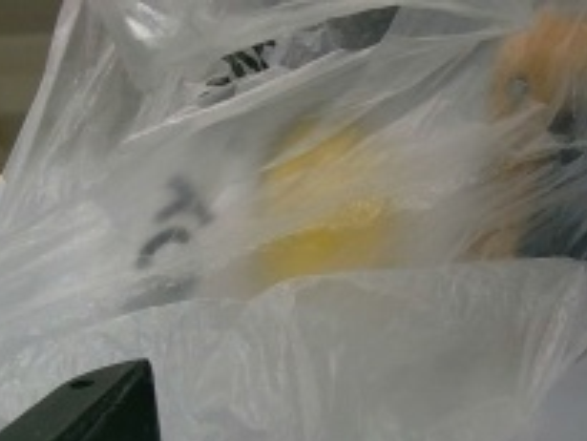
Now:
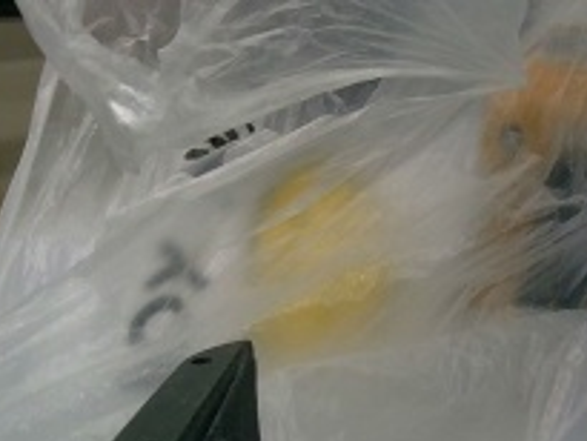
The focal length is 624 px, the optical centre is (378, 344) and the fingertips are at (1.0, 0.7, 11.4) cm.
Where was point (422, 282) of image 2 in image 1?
[425, 215]
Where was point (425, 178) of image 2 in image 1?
[431, 124]
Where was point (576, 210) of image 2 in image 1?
[578, 153]
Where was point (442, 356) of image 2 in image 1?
[441, 281]
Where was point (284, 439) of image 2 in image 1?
[286, 343]
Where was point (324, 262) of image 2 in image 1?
[331, 194]
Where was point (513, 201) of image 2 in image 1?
[517, 142]
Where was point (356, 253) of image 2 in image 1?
[362, 186]
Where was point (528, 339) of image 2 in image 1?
[526, 275]
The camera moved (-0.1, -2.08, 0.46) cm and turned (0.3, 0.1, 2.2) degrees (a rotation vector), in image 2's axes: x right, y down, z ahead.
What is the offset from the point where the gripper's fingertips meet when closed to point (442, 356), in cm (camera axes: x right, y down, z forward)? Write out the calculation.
Same point in image 1: (441, 281)
Lens distortion: small
Corrected for the turn = (441, 281) rotated by (-0.3, -0.1, -2.2) degrees = (437, 282)
Disparity in y = 282 - 356 = -74 px
Pixels from centre = 282 - 344 = -62 px
Depth = (focal length × move down - pixels from centre × move ahead) / disparity = (624 × (-2.08) - (-62) × 0.46) / (-74) = (-1297.92 - (-28.52)) / (-74) = -1269.4 / (-74) = 17.2 cm
Right of the camera = (x - centre x) × depth / focal length = (442 - 378) × 17.2 / 624 = 1.8 cm
Down from the camera = (y - centre y) × depth / focal length = (356 - 344) × 17.2 / 624 = 0.3 cm
Offset = (right, down, depth) - fingertips = (1.8, 0.3, 17.2) - (1.0, 0.7, 11.4) = (0.8, -0.4, 5.8) cm
Between the fingers? no
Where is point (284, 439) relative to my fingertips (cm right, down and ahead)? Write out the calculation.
Same point in image 1: (286, 343)
Lens distortion: small
Corrected for the turn = (286, 343) rotated by (-0.3, -0.1, -2.2) degrees = (285, 350)
Disparity in y = 350 - 439 = -89 px
Pixels from centre = 350 - 344 = 6 px
Depth = (focal length × move down - pixels from centre × move ahead) / disparity = (624 × (-2.08) - 6 × 0.46) / (-89) = (-1297.92 - 2.76) / (-89) = -1300.68 / (-89) = 14.6 cm
Right of the camera = (x - centre x) × depth / focal length = (284 - 378) × 14.6 / 624 = -2.2 cm
Down from the camera = (y - centre y) × depth / focal length = (439 - 344) × 14.6 / 624 = 2.2 cm
Offset = (right, down, depth) - fingertips = (-2.2, 2.2, 14.6) - (1.0, 0.7, 11.4) = (-3.2, 1.5, 3.2) cm
Between the fingers? no
